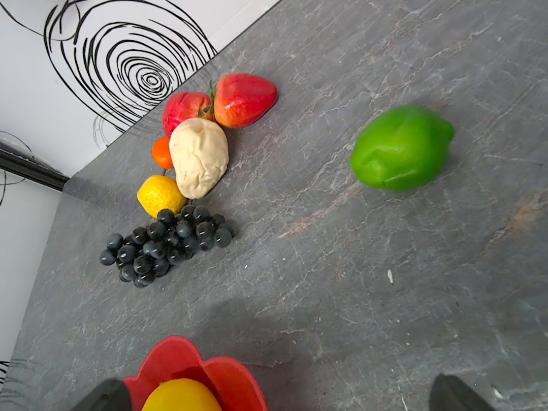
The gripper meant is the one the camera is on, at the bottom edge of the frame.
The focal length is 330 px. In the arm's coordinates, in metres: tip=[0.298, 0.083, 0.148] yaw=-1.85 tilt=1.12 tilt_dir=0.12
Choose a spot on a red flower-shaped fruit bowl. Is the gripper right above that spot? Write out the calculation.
Red flower-shaped fruit bowl: pixel (173, 361)
Spot straight below the gripper: (433, 401)
Error right in the picture: about -0.193 m
Error up in the picture: about 0.027 m
Picture right, in the arm's axes = (cos(yaw), sin(yaw)) = (cos(-1.85), sin(-1.85)) = (-0.276, -0.961)
Picture up, in the arm's axes = (-sin(yaw), cos(yaw)) = (0.961, -0.276)
Move = error right * picture right + error up * picture up = -0.193 * (-0.276, -0.961) + 0.027 * (0.961, -0.276) = (0.079, 0.178) m
New position = tip + move = (0.298, 0.083) + (0.079, 0.178) = (0.377, 0.261) m
Length of the move = sqrt(0.079^2 + 0.178^2) = 0.195 m
Lined up (within 0.02 m)? 0.195 >= 0.02, so no
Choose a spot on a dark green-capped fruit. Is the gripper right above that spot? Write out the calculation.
Dark green-capped fruit: pixel (399, 154)
Spot straight below the gripper: (433, 401)
Error right in the picture: about 0.020 m, after correcting for the viewing angle (in raw pixels, the point is left of the landing spot)
Error up in the picture: about 0.129 m
Picture right, in the arm's axes = (cos(yaw), sin(yaw)) = (cos(-1.85), sin(-1.85)) = (-0.276, -0.961)
Picture up, in the arm's axes = (-sin(yaw), cos(yaw)) = (0.961, -0.276)
Move = error right * picture right + error up * picture up = 0.020 * (-0.276, -0.961) + 0.129 * (0.961, -0.276) = (0.118, -0.055) m
New position = tip + move = (0.298, 0.083) + (0.118, -0.055) = (0.416, 0.028) m
Length of the move = sqrt(0.118^2 + (-0.055)^2) = 0.130 m
Lined up (within 0.02 m)? 0.130 >= 0.02, so no
